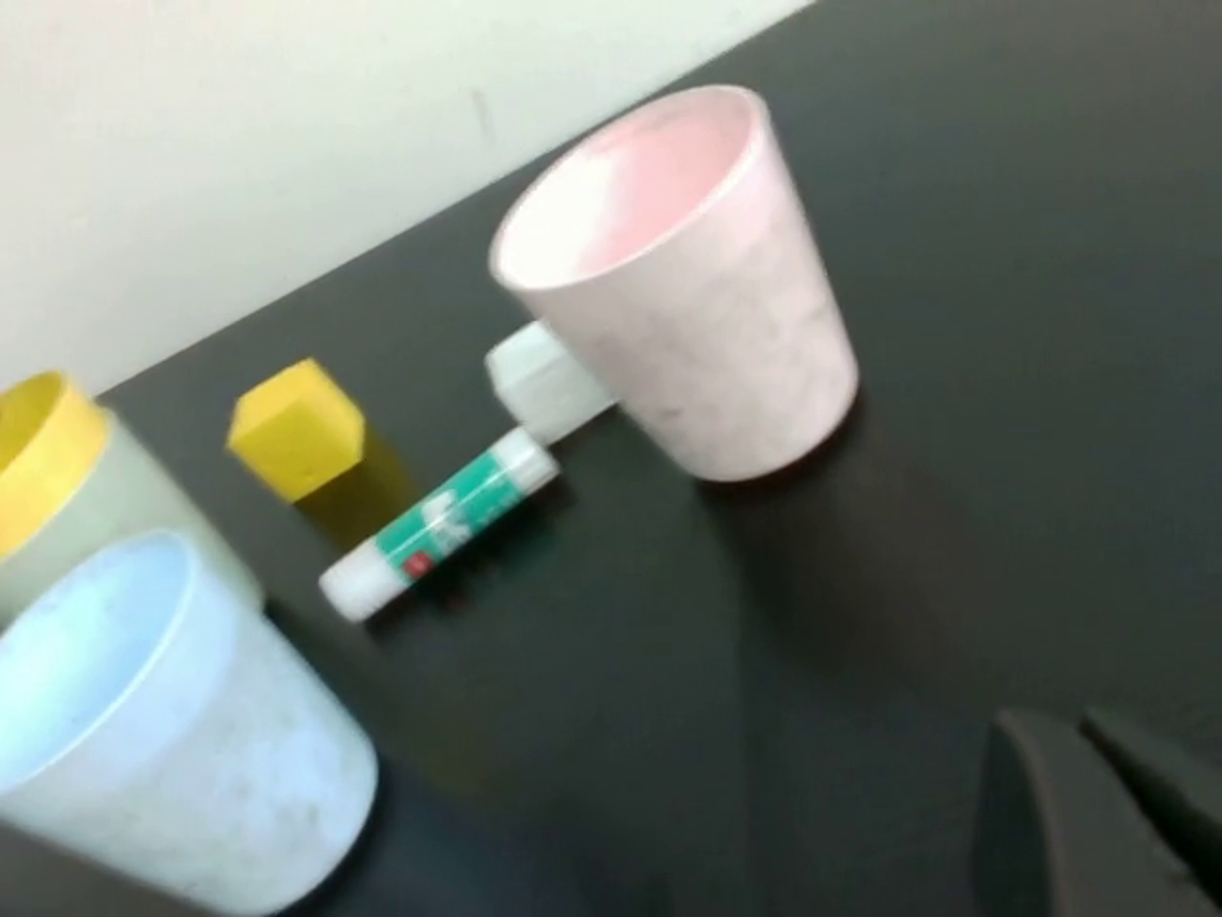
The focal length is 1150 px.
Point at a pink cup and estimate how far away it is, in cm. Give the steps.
Pixel: (678, 287)
Endpoints: (603, 384), (797, 197)
Apparent span = sqrt((797 - 603)^2 + (384 - 197)^2) = 269 px
Physical span: about 6.0 cm
Depth = focal length * physical span / apparent span = 1150 * 6.0 / 269 = 25.7 cm
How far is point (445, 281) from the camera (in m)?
0.496
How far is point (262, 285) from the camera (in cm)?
64.3
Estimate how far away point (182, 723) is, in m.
0.231
